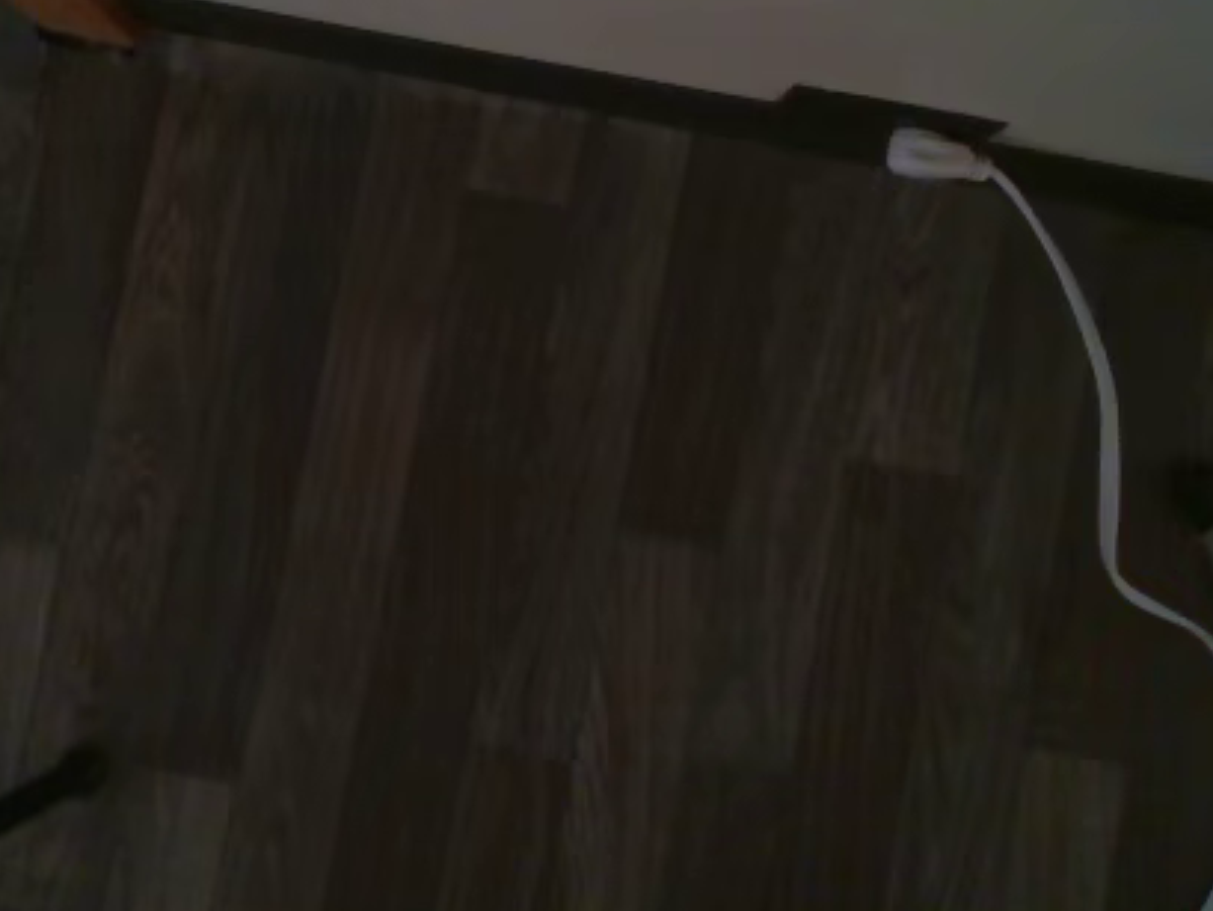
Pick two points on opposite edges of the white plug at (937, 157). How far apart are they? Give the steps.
Real size ≈ 6.7 cm
Edges: (887, 149), (992, 166)
Size in pixels = √((992 - 887)² + (166 - 149)²) = 106 px
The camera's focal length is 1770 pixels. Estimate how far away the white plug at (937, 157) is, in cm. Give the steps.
Distance from the camera = focal length · real size / size in pixels = 1770 · 6.7 / 106 = 111.9 cm
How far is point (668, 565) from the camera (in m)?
1.153
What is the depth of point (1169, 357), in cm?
116.5
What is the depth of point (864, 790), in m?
1.147
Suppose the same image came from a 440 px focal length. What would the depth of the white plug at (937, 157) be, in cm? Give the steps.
Distance from the camera = focal length · real size / size in pixels = 440 · 6.7 / 106 = 27.8 cm
